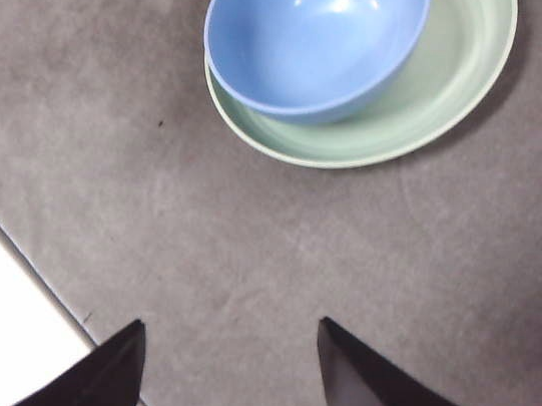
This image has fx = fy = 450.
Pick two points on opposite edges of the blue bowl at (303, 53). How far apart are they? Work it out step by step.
True size ≈ 12.4 cm
Edges: (206, 54), (409, 54)
Size in the image = 409 − 206 = 203 px
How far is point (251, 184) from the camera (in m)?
0.321
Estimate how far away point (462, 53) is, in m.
0.286
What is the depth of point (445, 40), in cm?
28.5
